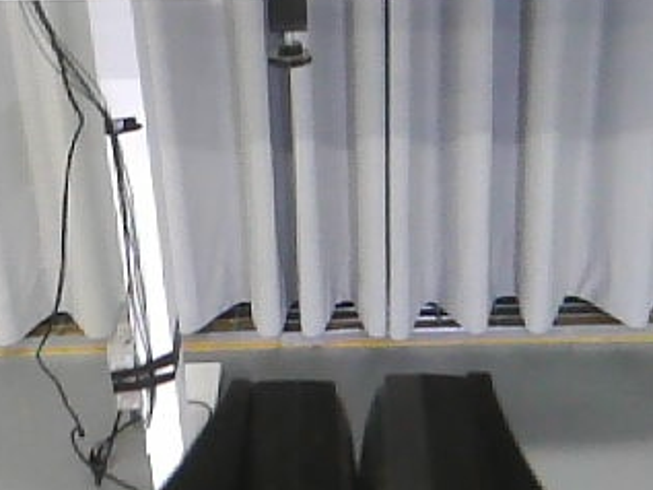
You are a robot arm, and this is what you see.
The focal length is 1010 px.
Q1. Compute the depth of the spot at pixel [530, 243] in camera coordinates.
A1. 1.7 m

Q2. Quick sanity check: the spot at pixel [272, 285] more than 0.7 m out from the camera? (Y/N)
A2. Y

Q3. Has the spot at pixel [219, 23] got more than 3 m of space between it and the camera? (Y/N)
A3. N

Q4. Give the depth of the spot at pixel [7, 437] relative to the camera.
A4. 1.6 m

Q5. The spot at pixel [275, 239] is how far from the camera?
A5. 1.7 m

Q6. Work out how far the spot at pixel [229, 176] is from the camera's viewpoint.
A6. 1.7 m

